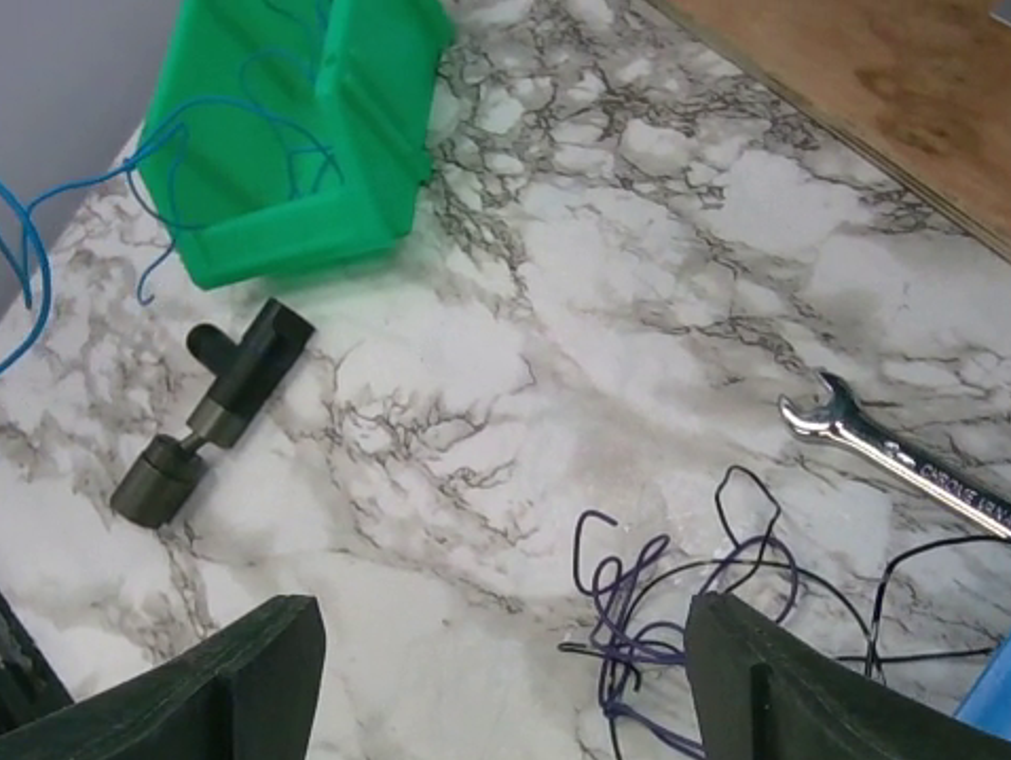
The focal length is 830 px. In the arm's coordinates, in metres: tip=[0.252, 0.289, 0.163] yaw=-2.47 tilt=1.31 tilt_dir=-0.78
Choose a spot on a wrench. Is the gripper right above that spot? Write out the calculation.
Wrench: at (838, 422)
Spot straight below the gripper: (709, 727)
Offset right in the image ≈ 0.056 m
Offset up in the image ≈ 0.096 m
Image right, in the arm's axes = (cos(yaw), sin(yaw)) = (cos(-2.47), sin(-2.47)) = (-0.783, -0.622)
Image up, in the arm's axes = (-sin(yaw), cos(yaw)) = (0.622, -0.783)
Move = offset right × image right + offset up × image up = 0.056 × (-0.783, -0.622) + 0.096 × (0.622, -0.783) = (0.016, -0.110) m
Target = tip + move = (0.252, 0.289) + (0.016, -0.110) = (0.268, 0.179) m
Distance to move = √(0.016² + (-0.110)²) = 0.111 m
Lined up (within 0.02 m)? 0.111 ≥ 0.02, so no
